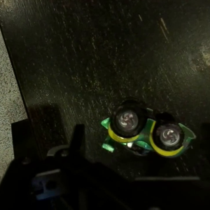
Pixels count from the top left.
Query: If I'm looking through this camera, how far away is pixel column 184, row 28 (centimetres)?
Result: 25.9 centimetres
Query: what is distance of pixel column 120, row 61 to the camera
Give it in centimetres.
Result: 26.1 centimetres
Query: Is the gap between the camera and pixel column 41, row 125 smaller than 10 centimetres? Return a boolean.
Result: false
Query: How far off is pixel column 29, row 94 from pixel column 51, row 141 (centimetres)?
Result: 6.5 centimetres
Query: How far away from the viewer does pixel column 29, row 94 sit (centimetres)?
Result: 26.7 centimetres
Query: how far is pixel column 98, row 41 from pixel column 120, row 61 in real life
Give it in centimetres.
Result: 3.8 centimetres
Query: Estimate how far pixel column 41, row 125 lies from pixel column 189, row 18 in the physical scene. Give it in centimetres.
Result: 22.0 centimetres
